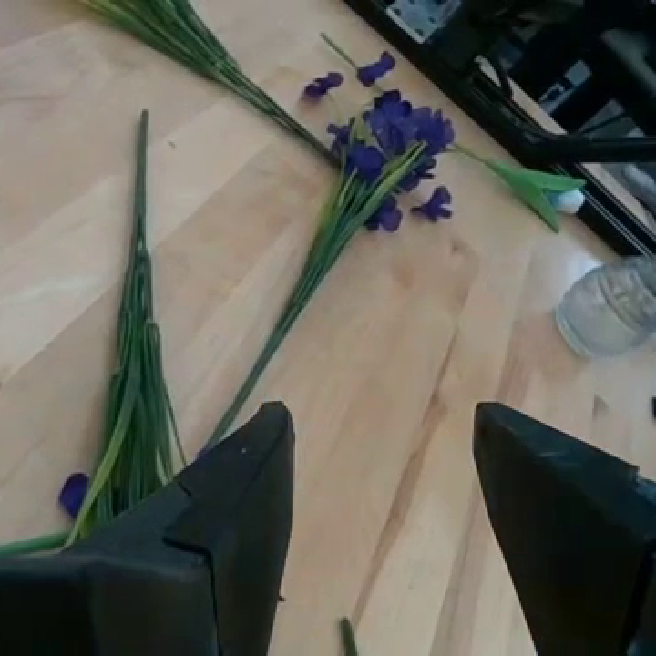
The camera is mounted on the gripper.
Which direction in the picture, left or right, would the purple flower near (434, 208) travel if it were pushed directly away from the gripper?
Right
If this photo were mirrored left to right, would the purple flower near (434, 208) end up on the right half?
No
